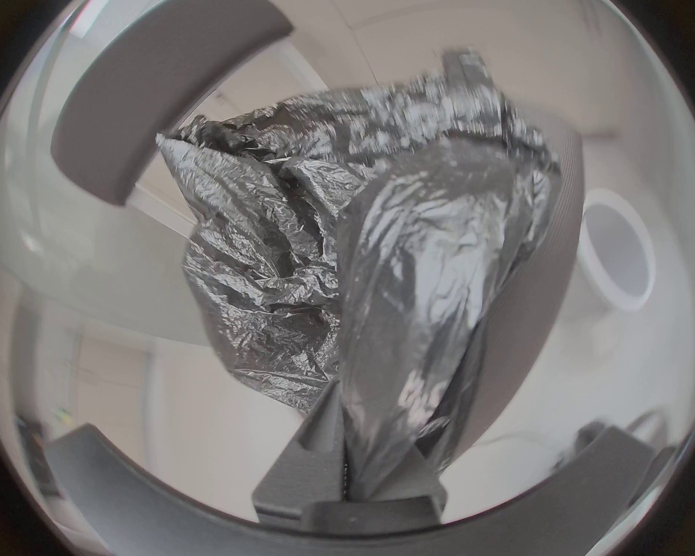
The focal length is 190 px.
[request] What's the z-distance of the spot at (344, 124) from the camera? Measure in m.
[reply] about 0.158 m
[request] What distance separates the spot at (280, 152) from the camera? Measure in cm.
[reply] about 19.3 cm
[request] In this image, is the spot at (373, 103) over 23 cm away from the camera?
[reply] no
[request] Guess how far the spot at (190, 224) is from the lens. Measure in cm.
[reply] about 24.3 cm
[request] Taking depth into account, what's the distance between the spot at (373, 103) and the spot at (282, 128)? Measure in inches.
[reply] about 4.4 in
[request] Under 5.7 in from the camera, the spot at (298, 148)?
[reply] no
